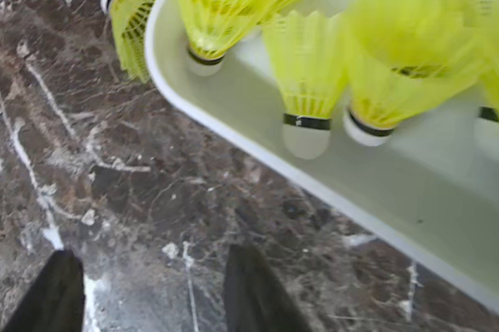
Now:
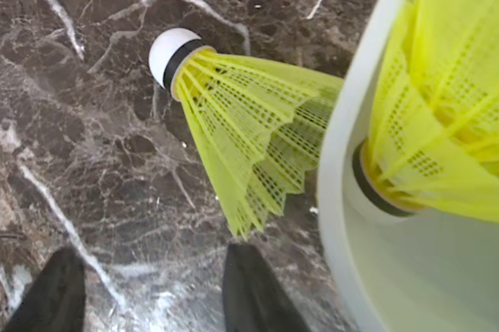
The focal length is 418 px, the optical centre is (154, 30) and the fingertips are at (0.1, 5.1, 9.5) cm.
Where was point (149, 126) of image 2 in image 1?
[100, 41]
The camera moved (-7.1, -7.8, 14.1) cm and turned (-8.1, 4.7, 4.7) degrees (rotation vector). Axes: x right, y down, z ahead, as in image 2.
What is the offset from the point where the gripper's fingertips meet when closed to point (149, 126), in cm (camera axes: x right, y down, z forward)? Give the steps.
In image 1: (100, 41)
Lens distortion: small
With the camera's turn undone = (100, 41) rotated by (8.1, -4.7, -4.7) degrees = (63, -13)
Parallax in y = -13 − 126 = -139 px
Pixels from centre = -13 − 30 = -43 px
Depth = (focal length × move down − pixels from centre × move ahead) / parallax = (418 × (-7.8) − (-43) × 14.1) / (-139) = (-3260.4 − (-606.3)) / (-139) = -2654.1 / (-139) = 19.1 cm
Right of the camera ≈ -0.2 cm
Down from the camera ≈ 4.1 cm
Offset = (right, down, depth) − fingertips = (-0.2, 4.1, 19.1) − (0.1, 5.1, 9.5) = (-0.3, -1.0, 9.6) cm
Is that point where the fingertips would close? no
